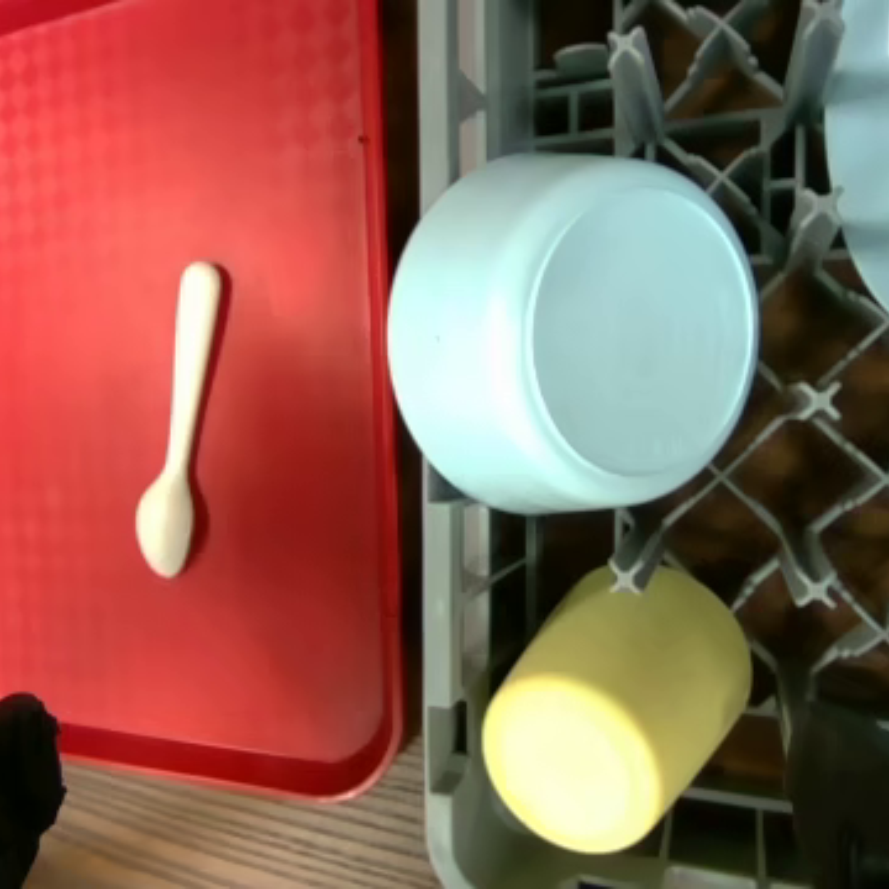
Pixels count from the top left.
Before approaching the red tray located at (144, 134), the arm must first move 14.2 centimetres left and 4.5 centimetres up.
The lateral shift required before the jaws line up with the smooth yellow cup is 5.5 centimetres right.
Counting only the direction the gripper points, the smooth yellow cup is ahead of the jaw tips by 10.3 centimetres.
